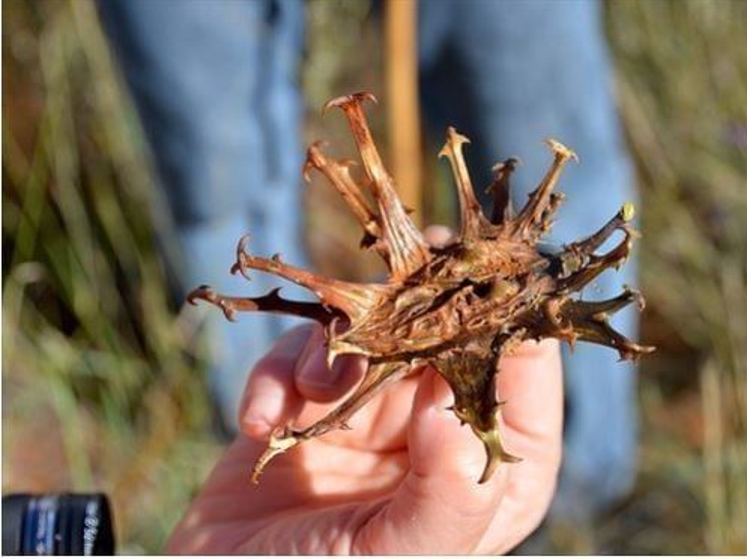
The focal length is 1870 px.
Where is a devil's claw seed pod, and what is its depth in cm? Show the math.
Pixel: (445, 287)
Edges: (193, 301), (635, 292)
Size in pixels = √((635 - 193)² + (301 - 292)²) = 442 px
Actual size ≈ 10.6 cm
Depth = focal length · actual size / size in pixels = 1870 · 10.6 / 442 = 44.8 cm
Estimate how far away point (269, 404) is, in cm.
51.4
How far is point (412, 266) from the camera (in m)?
0.461
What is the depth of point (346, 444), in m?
0.542
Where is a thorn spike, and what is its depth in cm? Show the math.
Pixel: (385, 196)
Edges: (347, 96), (412, 272)
Size in pixels = √((412 - 347)² + (272 - 96)²) = 188 px
Actual size ≈ 4.6 cm
Depth = focal length · actual size / size in pixels = 1870 · 4.6 / 188 = 45.8 cm
